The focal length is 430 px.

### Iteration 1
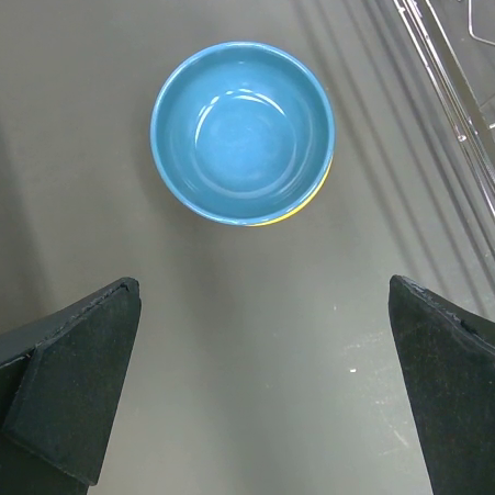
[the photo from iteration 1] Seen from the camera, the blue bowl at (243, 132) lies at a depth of 12.3 inches.

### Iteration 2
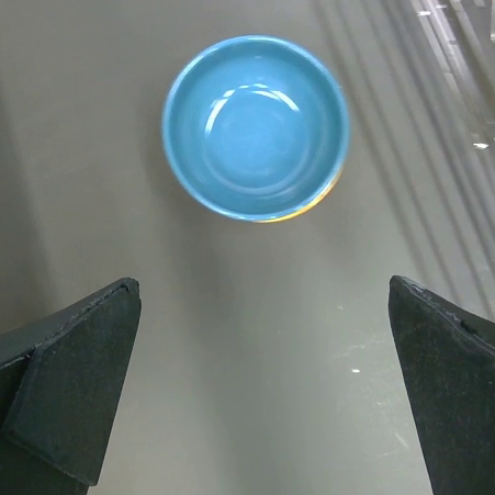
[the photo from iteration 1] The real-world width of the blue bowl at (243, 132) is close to 4.7 inches.
